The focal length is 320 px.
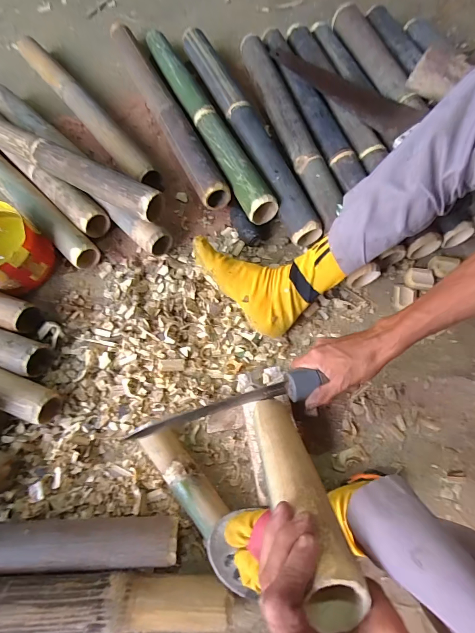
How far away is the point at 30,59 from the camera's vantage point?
833mm

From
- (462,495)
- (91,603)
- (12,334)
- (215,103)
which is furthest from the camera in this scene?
(215,103)

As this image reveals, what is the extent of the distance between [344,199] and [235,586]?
1.890ft

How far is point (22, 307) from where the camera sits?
1.761 feet

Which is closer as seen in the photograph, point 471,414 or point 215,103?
point 471,414

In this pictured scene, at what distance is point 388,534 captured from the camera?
0.197 m

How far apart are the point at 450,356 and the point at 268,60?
72.5 centimetres

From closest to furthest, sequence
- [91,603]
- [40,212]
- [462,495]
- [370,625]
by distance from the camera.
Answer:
[370,625] → [91,603] → [462,495] → [40,212]

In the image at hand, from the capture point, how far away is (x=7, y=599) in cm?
35.0

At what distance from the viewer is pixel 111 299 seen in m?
0.589

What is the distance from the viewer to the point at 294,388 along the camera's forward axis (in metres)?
0.394

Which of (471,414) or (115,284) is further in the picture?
(115,284)

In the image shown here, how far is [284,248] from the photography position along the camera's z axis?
24.09 inches

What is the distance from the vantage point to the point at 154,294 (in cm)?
59.2

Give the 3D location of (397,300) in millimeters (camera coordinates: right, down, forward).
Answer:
(276, -28, 552)

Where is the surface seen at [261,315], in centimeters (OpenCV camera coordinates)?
(3.9, -0.2, 50.9)

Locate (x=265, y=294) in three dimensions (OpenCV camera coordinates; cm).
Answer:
(4.5, -3.6, 51.3)

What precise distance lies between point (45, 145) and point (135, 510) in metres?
0.643

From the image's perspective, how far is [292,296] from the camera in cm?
50.6

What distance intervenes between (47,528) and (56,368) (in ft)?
0.776

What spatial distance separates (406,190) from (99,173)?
488mm

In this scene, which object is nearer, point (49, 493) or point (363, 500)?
point (363, 500)

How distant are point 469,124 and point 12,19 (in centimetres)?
131.3
